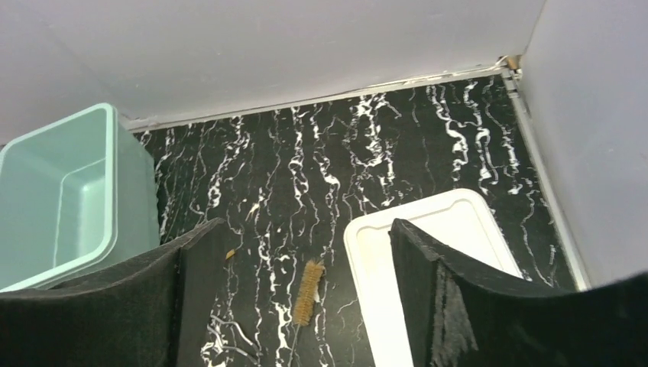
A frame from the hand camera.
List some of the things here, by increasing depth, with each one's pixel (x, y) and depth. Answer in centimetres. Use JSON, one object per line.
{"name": "white plastic tray", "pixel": [461, 219], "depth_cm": 47.8}
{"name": "brown bristle brush", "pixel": [313, 271], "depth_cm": 48.3}
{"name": "light green plastic bin", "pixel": [77, 191], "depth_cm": 66.0}

